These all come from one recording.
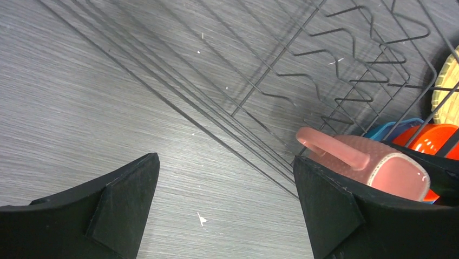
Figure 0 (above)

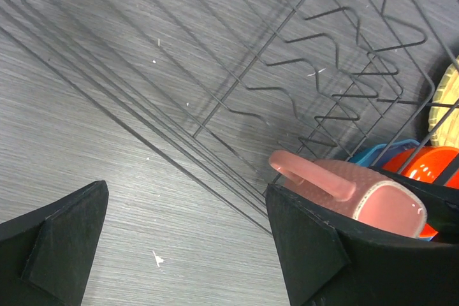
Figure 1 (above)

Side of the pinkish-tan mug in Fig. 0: right.
